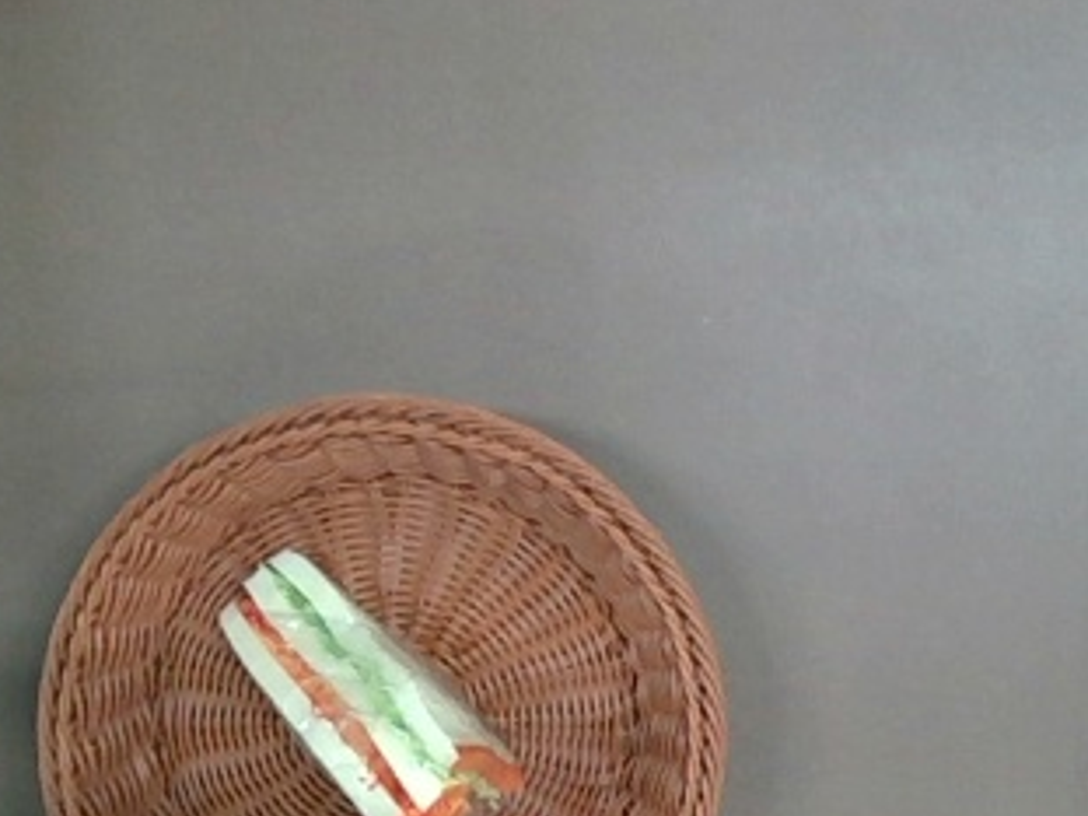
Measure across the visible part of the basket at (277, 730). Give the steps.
Physical size: about 29.6 cm
Edges: (36, 730), (725, 730)
Size in pixels = 725 - 36 = 689 px
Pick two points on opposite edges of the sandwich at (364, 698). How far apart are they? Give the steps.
Physical size: about 5.5 cm
Edges: (309, 755), (408, 655)
Size in pixels = sqrt((408 - 309)^2 + (755 - 655)^2) = 141 px
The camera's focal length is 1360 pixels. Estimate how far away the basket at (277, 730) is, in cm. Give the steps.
Distance from the camera = focal length * physical size / size in pixels = 1360 * 29.6 / 689 = 58.4 cm
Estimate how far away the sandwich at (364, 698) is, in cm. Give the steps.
Distance from the camera = focal length * physical size / size in pixels = 1360 * 5.5 / 141 = 53.0 cm
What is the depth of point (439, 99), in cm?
61.8
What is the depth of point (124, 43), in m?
0.609
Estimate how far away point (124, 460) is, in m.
0.624
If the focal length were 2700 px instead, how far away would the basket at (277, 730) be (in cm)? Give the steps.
Distance from the camera = focal length * physical size / size in pixels = 2700 * 29.6 / 689 = 116.0 cm
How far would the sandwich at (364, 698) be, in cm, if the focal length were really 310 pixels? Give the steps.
Distance from the camera = focal length * physical size / size in pixels = 310 * 5.5 / 141 = 12.1 cm
